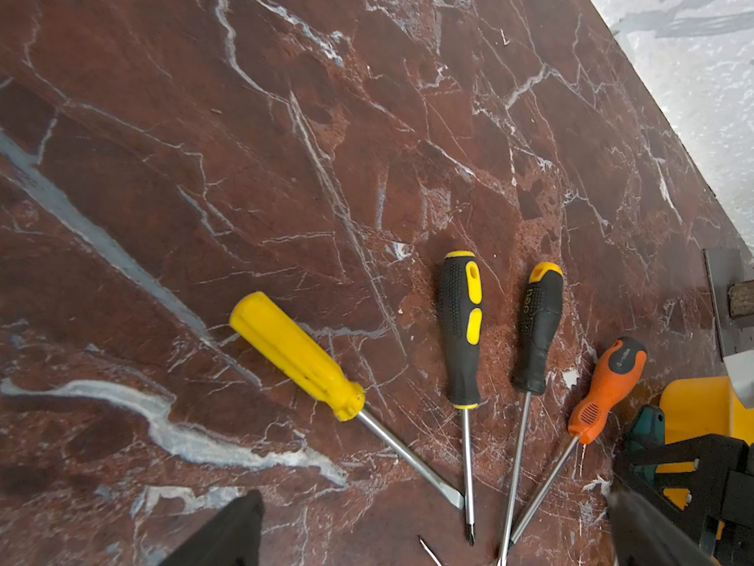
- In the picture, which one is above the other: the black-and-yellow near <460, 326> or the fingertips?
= the black-and-yellow near <460, 326>
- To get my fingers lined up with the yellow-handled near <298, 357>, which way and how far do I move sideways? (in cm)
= 5.6 left
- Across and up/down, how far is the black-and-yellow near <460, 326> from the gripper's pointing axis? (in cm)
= 1.5 right, 2.2 down
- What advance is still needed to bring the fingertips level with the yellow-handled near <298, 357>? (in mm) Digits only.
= 70
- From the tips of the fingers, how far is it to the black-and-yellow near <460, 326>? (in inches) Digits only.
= 4.9
